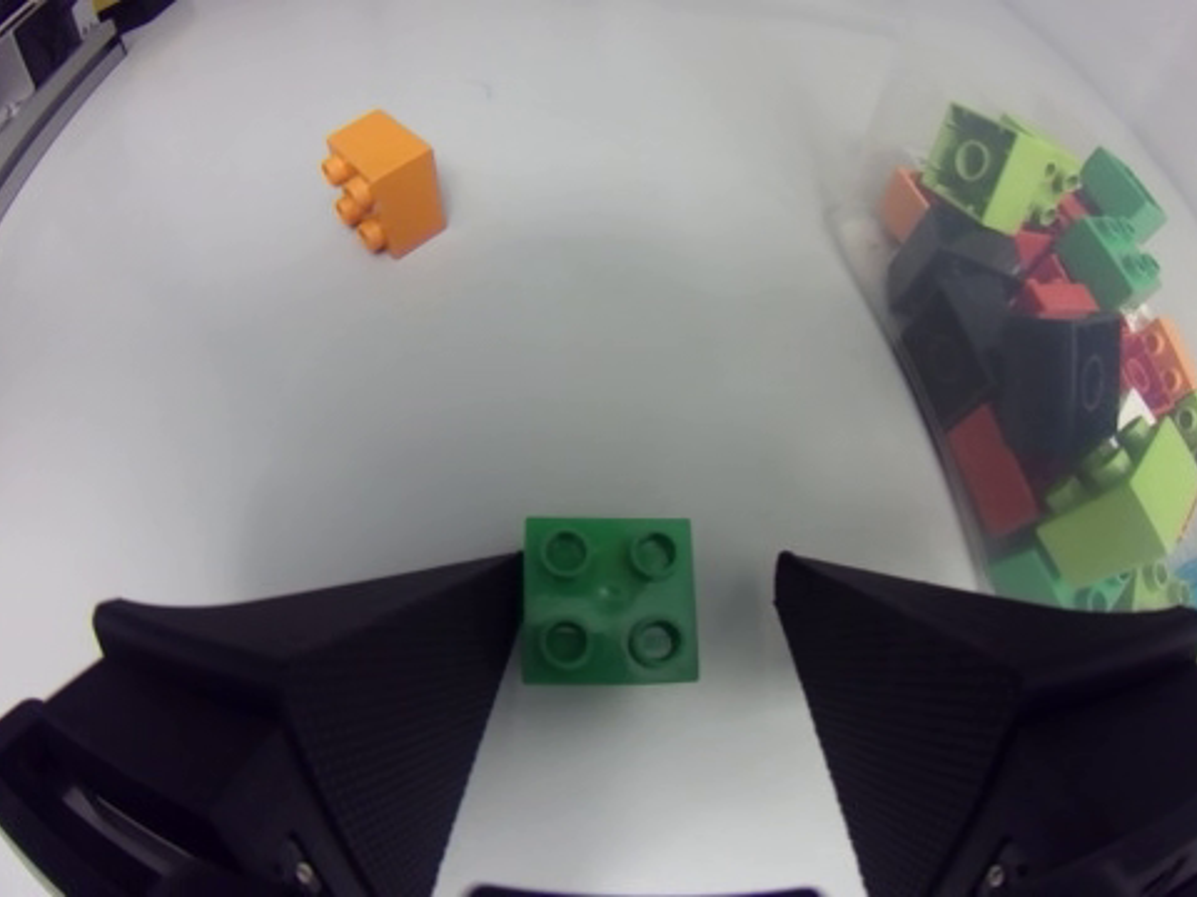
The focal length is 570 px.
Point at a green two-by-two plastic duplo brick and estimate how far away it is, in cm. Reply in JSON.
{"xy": [609, 599], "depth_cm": 9.9}
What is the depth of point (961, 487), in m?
0.13
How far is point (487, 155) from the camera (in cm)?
17.1
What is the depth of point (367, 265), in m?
0.14
